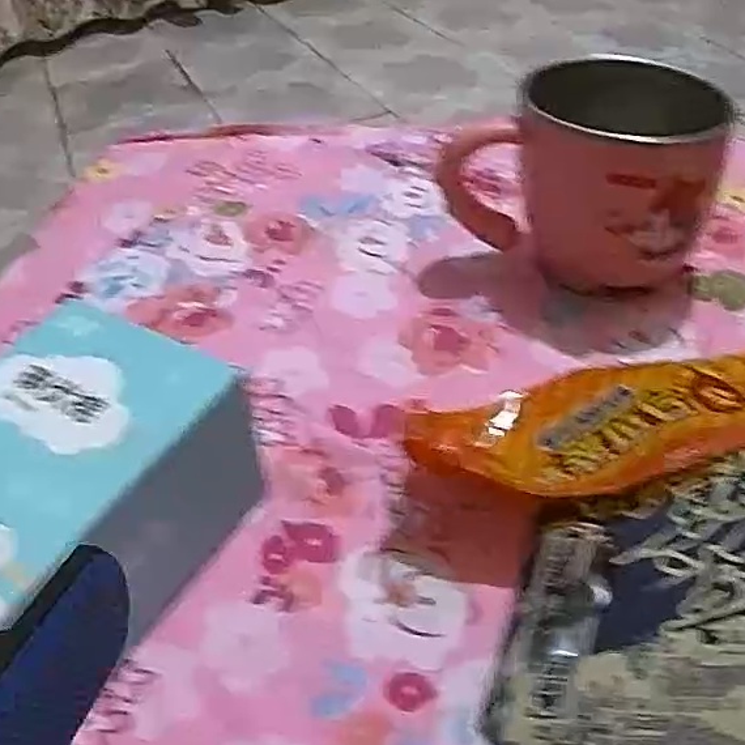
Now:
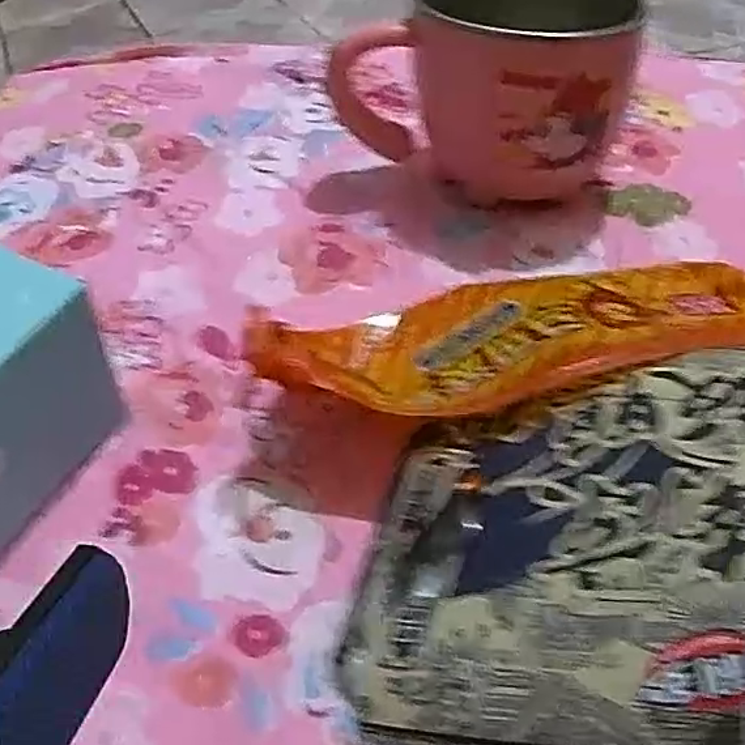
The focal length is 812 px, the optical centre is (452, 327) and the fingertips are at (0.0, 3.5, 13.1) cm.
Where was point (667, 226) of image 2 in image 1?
out of view
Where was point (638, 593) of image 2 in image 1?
out of view
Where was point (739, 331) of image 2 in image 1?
out of view
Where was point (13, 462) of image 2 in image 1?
[172, 535]
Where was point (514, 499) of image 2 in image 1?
[642, 568]
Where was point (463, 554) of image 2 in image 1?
[598, 616]
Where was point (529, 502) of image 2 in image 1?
[656, 570]
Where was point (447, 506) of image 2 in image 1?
[585, 574]
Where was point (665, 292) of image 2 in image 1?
out of view
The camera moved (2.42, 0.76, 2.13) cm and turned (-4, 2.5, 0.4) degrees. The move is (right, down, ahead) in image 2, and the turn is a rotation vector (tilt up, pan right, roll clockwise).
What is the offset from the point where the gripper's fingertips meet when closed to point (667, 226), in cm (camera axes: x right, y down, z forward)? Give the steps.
In image 1: out of view, so can't triangulate
Depth by eye ≈ 26.9 cm
Right of the camera ≈ 7.4 cm
Down from the camera ≈ -3.4 cm
Offset = (right, down, depth) − fingertips = (7.4, -3.4, 26.9) − (0.0, 3.5, 13.1) = (7.4, -6.9, 13.8) cm
Between the fingers? no
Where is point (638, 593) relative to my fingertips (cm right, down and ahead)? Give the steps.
In image 1: out of view, so can't triangulate
Depth by eye ≈ 14.3 cm
Right of the camera ≈ 3.5 cm
Down from the camera ≈ 5.0 cm
Offset = (right, down, depth) − fingertips = (3.5, 5.0, 14.3) − (0.0, 3.5, 13.1) = (3.5, 1.5, 1.2) cm
Between the fingers? maybe
